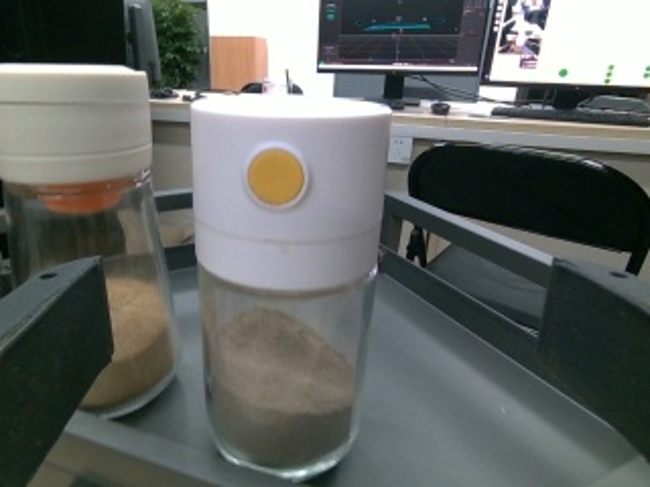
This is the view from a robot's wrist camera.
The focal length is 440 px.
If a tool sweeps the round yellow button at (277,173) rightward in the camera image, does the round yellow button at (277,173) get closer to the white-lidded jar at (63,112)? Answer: no
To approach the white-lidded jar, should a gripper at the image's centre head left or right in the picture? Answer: left
